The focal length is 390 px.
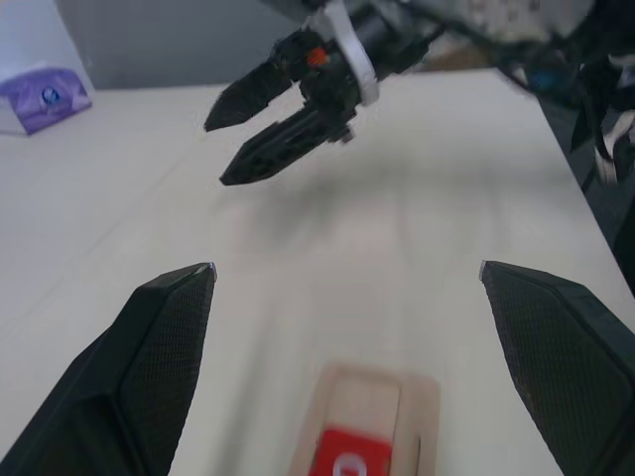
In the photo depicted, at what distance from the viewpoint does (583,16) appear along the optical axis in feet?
0.765

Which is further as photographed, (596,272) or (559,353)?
(596,272)

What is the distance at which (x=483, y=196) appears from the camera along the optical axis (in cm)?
31.8

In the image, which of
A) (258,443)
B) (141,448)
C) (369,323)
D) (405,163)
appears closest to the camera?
(141,448)

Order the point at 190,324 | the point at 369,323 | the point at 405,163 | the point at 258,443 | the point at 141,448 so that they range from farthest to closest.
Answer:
the point at 405,163 > the point at 369,323 > the point at 258,443 > the point at 190,324 > the point at 141,448

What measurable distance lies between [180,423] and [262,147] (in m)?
0.195

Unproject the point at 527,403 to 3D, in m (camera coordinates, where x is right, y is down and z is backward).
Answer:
(0.045, 0.035, -0.083)

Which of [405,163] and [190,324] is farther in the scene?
[405,163]

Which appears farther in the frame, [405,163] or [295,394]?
[405,163]

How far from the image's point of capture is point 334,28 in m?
0.218

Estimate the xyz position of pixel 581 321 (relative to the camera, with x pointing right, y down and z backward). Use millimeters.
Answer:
(45, 14, -67)

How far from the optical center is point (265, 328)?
9.26 inches

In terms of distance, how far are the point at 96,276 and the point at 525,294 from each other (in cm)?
30.2

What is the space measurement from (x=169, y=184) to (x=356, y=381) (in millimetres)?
291

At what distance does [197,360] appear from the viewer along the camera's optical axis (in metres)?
0.089

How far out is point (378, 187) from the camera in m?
0.343

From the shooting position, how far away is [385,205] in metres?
0.323

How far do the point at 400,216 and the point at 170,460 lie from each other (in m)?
0.262

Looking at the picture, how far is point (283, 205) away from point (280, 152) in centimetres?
9.6

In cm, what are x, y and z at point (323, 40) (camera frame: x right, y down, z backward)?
(0.3, -11.5, -22.3)

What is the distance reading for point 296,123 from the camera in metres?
0.242

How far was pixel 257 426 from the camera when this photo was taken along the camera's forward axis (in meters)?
0.188

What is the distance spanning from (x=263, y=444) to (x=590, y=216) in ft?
0.890
